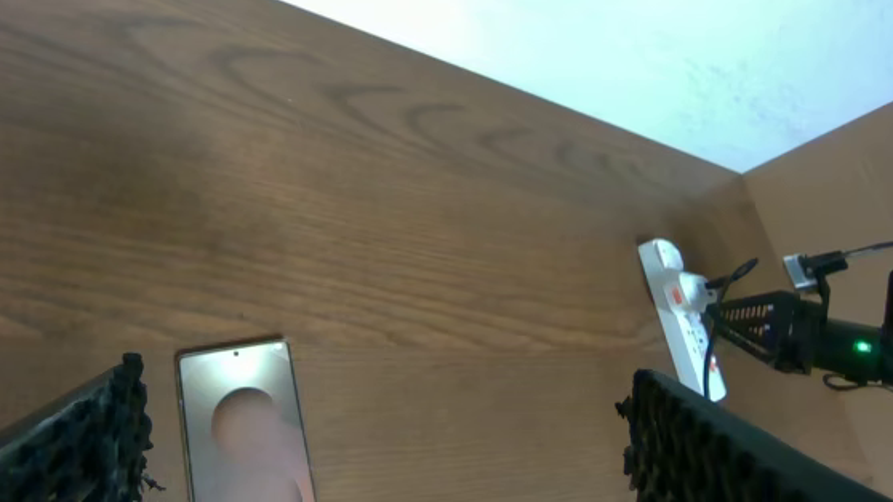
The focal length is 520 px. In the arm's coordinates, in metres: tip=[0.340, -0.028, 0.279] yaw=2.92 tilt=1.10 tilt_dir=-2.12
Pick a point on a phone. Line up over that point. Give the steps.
Phone: pixel (245, 448)
Where the gripper would land: (138, 484)
Error right in the picture ~ 0.059 m
Error up in the picture ~ 0.024 m
Picture right, in the arm's axes = (cos(yaw), sin(yaw)) = (cos(2.92), sin(2.92)) = (-0.976, 0.220)
Picture up, in the arm's axes = (-sin(yaw), cos(yaw)) = (-0.220, -0.976)
Move = error right * picture right + error up * picture up = 0.059 * (-0.976, 0.220) + 0.024 * (-0.220, -0.976) = (-0.063, -0.010) m
Target = tip + move = (0.340, -0.028) + (-0.063, -0.010) = (0.277, -0.038) m
Distance to move = sqrt((-0.063)**2 + (-0.010)**2) = 0.064 m
Already lined up (within 0.02 m)? 0.064 >= 0.02, so no
